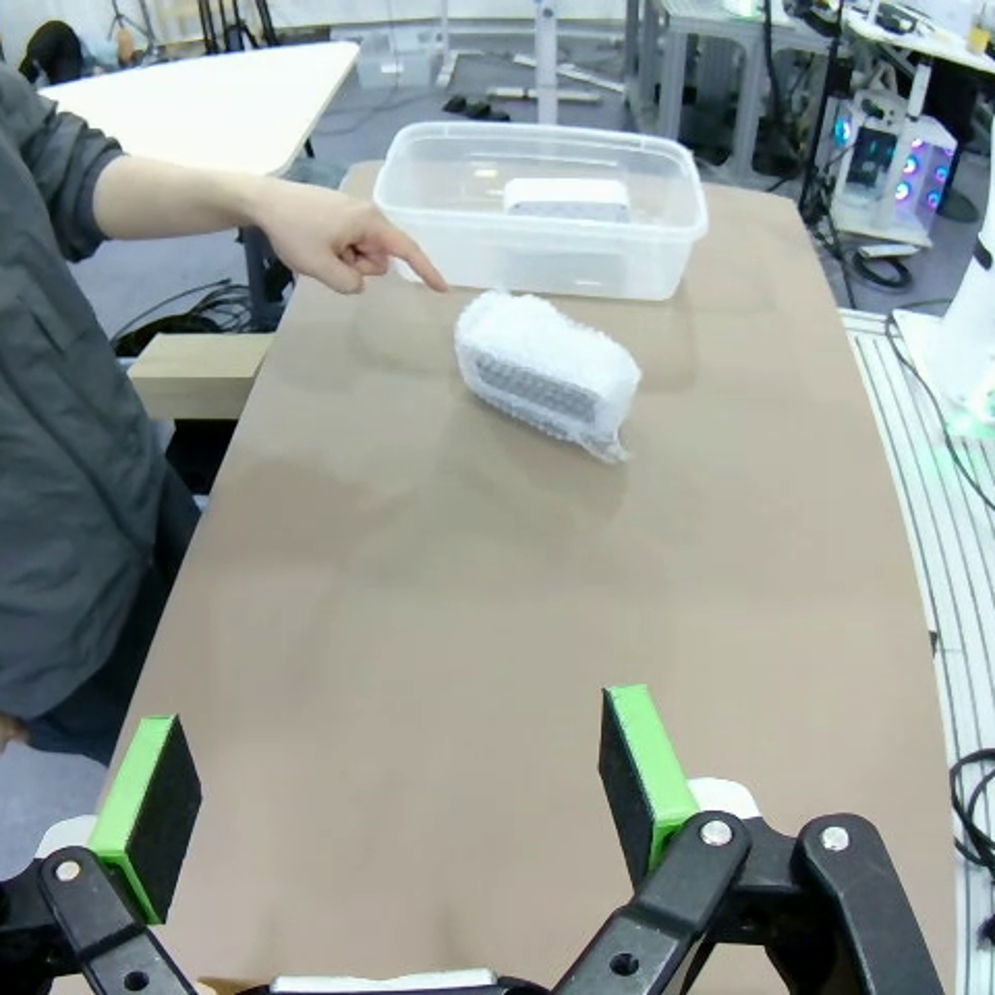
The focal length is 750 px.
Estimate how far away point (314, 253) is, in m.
0.55
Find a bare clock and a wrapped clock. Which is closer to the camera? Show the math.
Bare clock: pixel (566, 197), depth ≈ 72.7 cm
Wrapped clock: pixel (548, 372), depth ≈ 57.3 cm
Depths: 57.3 < 72.7
Closer: wrapped clock
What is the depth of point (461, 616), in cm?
53.5
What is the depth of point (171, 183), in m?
0.56
